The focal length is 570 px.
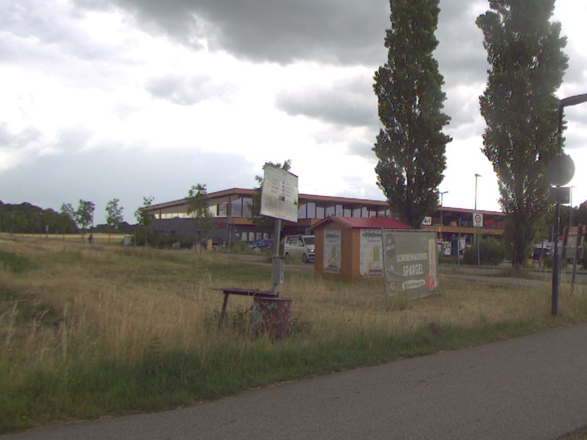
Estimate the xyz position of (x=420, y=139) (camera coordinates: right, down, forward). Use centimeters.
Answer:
(655, -400, 2898)

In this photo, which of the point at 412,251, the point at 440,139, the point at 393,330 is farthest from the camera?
the point at 440,139

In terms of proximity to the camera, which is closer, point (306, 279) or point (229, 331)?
point (229, 331)

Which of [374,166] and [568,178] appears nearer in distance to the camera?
[568,178]

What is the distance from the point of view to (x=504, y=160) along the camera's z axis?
2335 cm

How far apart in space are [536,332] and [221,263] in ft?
79.5

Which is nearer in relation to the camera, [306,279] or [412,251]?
[412,251]

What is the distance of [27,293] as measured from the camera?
1743cm

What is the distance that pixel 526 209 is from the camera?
23154mm

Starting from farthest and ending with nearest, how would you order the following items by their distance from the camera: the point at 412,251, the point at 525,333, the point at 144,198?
the point at 144,198
the point at 412,251
the point at 525,333

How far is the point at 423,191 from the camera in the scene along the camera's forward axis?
2982 cm

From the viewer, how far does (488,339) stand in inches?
326

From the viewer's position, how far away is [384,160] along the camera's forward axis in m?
30.8

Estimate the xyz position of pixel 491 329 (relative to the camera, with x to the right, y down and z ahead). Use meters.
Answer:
(3.20, 1.70, 8.90)

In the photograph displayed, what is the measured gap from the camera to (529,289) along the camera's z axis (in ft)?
52.3

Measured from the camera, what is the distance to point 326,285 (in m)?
20.1

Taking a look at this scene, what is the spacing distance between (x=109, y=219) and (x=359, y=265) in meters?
61.2

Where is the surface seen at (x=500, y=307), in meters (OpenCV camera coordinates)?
(4.48, 1.81, 11.87)

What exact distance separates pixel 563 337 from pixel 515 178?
16039mm

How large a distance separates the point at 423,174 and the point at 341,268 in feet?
31.7

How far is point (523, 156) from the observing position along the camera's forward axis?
2278cm

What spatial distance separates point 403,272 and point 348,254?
744 centimetres

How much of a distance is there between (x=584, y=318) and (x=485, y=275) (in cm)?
1259
